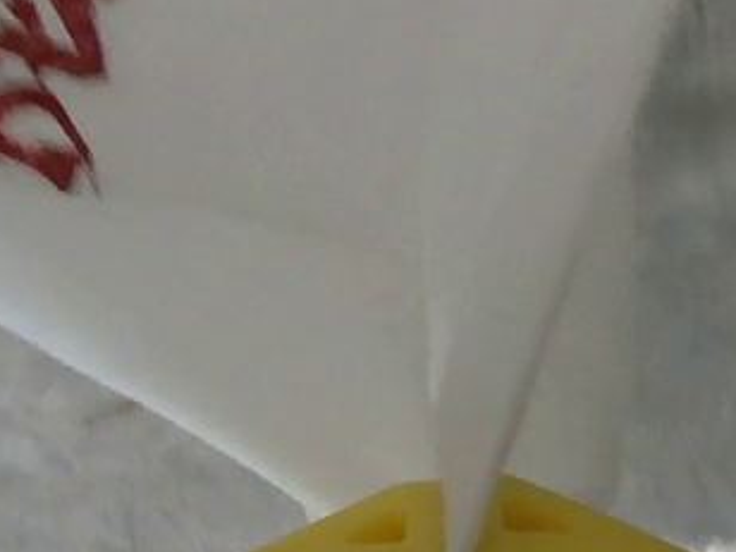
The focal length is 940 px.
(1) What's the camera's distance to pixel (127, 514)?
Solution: 255 mm.
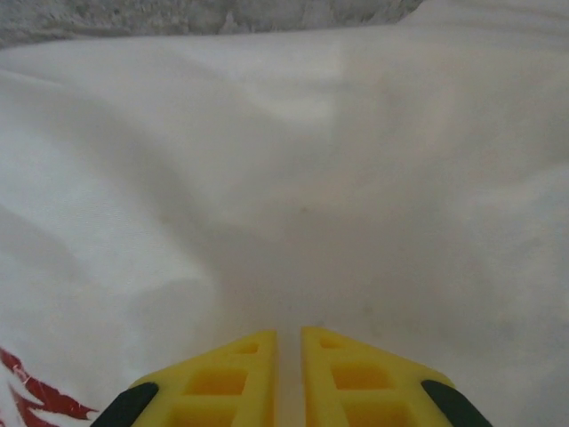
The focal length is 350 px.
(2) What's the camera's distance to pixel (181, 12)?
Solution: 120 mm.
